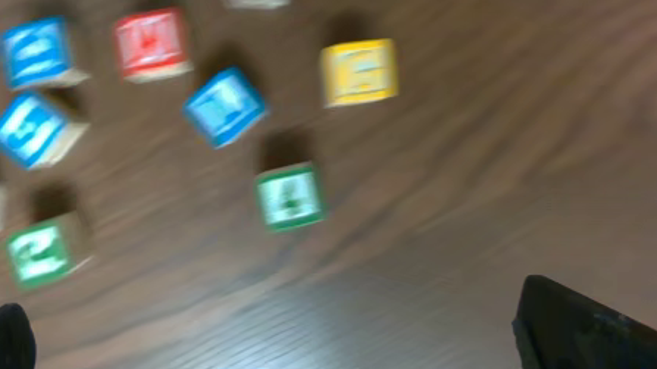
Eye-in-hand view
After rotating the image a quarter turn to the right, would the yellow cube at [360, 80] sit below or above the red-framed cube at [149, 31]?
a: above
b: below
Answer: b
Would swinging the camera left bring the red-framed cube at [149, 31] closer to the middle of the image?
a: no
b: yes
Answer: b
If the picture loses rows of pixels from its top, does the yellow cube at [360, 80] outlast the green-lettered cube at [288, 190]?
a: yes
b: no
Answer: b
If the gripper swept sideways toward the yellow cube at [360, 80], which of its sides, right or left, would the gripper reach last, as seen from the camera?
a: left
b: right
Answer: b
